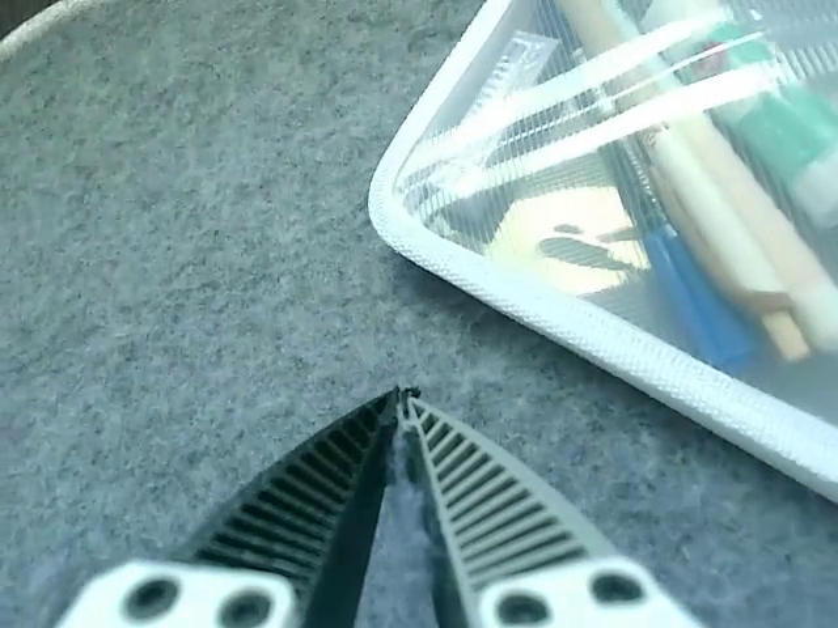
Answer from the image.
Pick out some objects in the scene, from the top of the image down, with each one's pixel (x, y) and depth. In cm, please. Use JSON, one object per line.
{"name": "wooden stick", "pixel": [600, 25], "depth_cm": 19.5}
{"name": "green tube", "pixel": [791, 130], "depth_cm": 16.2}
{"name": "blue plastic tool", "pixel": [719, 335], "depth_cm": 15.2}

